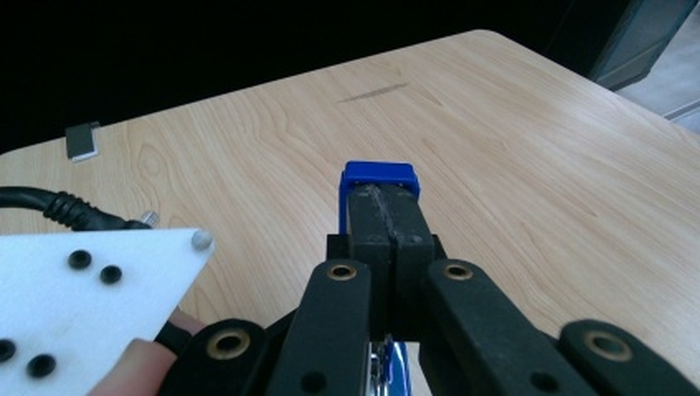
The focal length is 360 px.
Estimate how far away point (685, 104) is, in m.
1.617
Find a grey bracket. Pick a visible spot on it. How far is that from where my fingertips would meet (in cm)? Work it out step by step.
Where the fingertips would meet: pixel (377, 218), depth ≈ 11.2 cm
Grey bracket: pixel (81, 141), depth ≈ 31.8 cm
Forward = object depth − fingertip depth = 31.8 − 11.2 = 20.6 cm
Right of the fingertips ≈ -24.8 cm
Down from the fingertips ≈ -5.7 cm
Distance = √(forward² + right² + down²) = √(20.6² + (-24.8)² + (-5.7)²) = 32.7 cm
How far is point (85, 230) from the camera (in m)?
0.103
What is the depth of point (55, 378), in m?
0.068
